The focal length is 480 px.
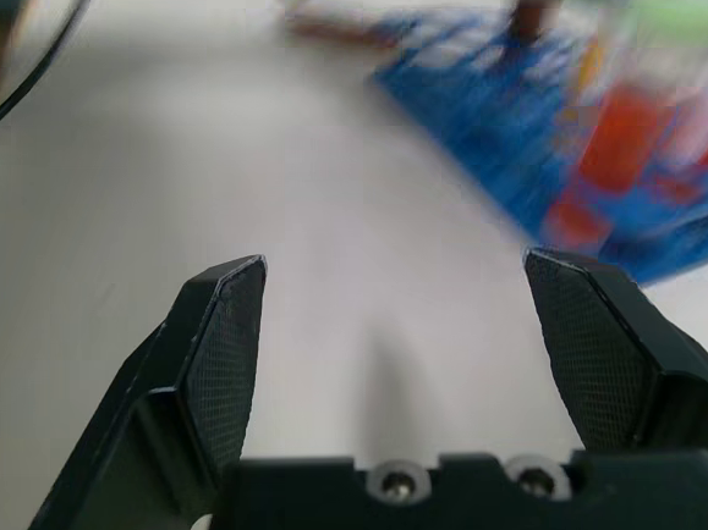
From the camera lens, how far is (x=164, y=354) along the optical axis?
2.53 inches

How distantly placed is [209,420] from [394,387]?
4.07 inches

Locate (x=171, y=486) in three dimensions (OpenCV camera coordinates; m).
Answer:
(-0.024, 0.030, 0.064)

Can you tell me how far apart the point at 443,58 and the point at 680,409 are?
0.978ft

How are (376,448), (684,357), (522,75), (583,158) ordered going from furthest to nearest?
(522,75)
(583,158)
(376,448)
(684,357)

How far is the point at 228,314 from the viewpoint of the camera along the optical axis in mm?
77

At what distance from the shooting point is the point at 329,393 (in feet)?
0.523

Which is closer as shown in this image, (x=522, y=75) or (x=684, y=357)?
(x=684, y=357)

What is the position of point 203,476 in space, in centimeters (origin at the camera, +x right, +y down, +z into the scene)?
(-2.1, 2.9, 6.6)

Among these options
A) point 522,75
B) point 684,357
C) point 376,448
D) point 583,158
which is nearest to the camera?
point 684,357

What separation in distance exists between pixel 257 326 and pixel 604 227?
16.7 centimetres

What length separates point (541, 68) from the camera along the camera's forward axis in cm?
29.2

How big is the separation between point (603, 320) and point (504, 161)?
0.617 feet

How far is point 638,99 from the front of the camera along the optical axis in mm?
177

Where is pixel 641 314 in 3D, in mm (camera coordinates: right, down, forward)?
(41, 7, 69)

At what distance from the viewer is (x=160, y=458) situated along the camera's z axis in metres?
0.061

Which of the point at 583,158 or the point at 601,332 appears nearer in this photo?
the point at 601,332

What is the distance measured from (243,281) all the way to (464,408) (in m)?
0.100

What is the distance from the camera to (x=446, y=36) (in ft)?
1.104

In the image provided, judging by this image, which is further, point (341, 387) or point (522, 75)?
point (522, 75)

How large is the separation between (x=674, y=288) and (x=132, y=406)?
0.744ft

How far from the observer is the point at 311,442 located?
0.147 m

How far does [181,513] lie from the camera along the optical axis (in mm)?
67
